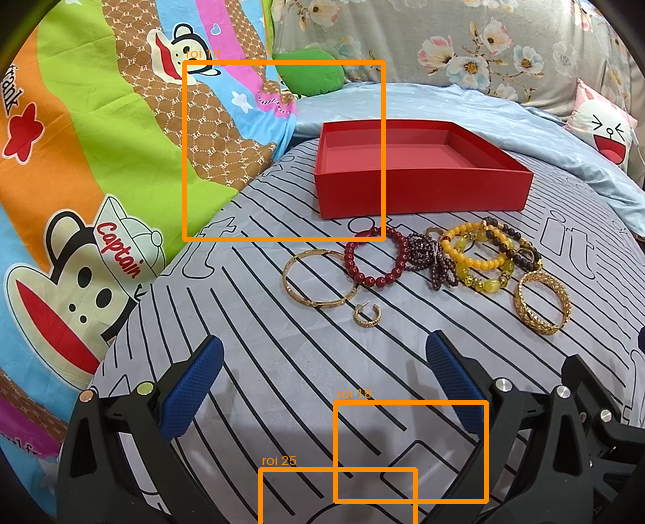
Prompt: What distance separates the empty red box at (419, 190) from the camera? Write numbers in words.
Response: twenty-one centimetres

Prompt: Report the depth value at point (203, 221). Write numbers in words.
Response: twenty-nine centimetres

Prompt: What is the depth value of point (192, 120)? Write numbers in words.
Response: thirty-three centimetres

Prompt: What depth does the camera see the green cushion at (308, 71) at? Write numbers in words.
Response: eighty-two centimetres

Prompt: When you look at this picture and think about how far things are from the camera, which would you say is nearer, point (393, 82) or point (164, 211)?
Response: point (164, 211)

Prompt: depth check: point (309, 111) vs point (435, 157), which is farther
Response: point (309, 111)

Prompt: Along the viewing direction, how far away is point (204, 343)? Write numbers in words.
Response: ten centimetres

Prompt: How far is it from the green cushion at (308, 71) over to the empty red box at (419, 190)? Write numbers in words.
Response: ninety-seven centimetres

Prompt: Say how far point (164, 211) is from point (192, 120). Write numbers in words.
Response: nineteen centimetres

